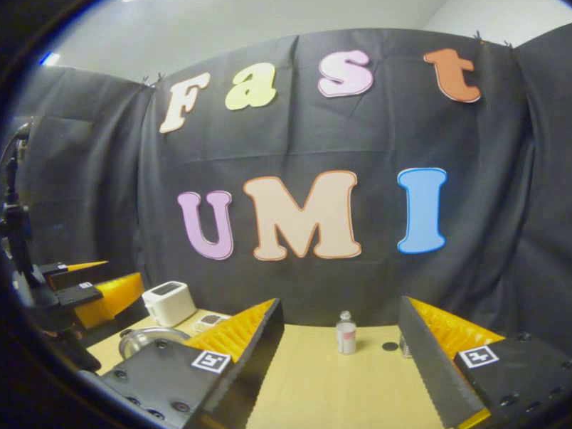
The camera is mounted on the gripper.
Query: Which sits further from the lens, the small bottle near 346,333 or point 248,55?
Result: Point 248,55
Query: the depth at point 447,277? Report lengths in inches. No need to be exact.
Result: Approximately 24 in
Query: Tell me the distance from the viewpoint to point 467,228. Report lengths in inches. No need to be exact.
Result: Approximately 22 in
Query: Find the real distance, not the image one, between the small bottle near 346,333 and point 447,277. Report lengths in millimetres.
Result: Approximately 406 mm
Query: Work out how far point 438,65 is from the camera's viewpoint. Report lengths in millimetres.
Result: Approximately 487 mm
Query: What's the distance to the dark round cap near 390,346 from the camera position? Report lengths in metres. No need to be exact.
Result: Approximately 0.59 m
